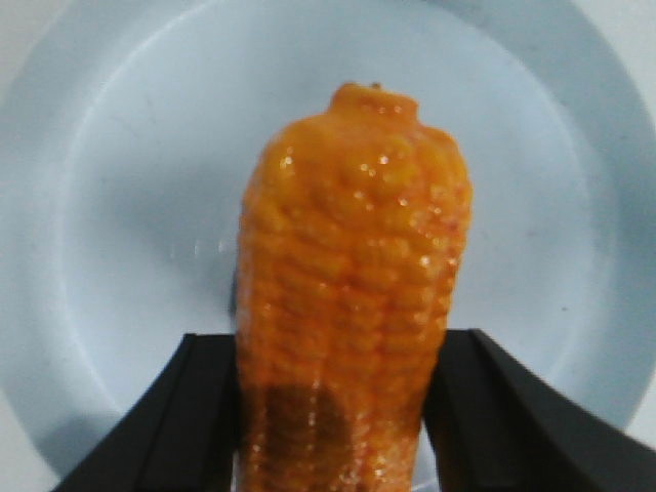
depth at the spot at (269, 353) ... 9 cm
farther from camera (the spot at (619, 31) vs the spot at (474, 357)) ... the spot at (619, 31)
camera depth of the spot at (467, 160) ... 15 cm
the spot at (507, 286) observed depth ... 15 cm
